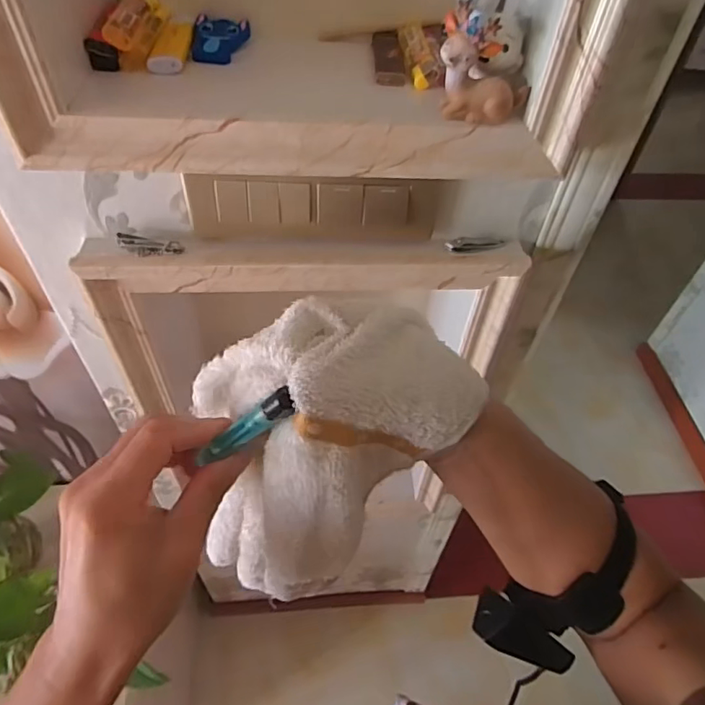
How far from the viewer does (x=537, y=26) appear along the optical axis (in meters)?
0.32

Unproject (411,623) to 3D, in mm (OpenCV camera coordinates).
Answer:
(136, 598, 1235)

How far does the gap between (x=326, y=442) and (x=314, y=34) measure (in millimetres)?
351

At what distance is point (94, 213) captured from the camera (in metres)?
0.42

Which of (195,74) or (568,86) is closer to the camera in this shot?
(568,86)

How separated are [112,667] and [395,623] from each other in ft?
3.63

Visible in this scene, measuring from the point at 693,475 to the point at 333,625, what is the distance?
3.747 feet

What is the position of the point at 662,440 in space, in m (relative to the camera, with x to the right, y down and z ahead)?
(0.994, 0.274, 1.672)

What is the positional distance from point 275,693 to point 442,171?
3.974 ft

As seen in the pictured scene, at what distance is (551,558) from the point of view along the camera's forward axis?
0.33 metres

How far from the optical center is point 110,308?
1.505ft

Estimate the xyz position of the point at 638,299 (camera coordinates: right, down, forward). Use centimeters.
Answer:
(102.5, -19.7, 181.9)

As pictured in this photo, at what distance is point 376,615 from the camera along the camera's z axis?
4.117ft

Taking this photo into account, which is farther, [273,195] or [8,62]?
[273,195]

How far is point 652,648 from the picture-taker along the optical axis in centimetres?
30.7

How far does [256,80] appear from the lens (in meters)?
0.39

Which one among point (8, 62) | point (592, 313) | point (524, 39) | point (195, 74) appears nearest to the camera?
point (8, 62)

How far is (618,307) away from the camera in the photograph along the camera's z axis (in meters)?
1.90

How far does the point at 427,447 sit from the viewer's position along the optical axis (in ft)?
0.91

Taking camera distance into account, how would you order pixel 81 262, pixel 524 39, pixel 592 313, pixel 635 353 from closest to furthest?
pixel 524 39
pixel 81 262
pixel 635 353
pixel 592 313

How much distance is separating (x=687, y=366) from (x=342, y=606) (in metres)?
1.20

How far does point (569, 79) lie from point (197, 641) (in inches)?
49.87

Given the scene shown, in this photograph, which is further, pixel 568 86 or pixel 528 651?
pixel 528 651
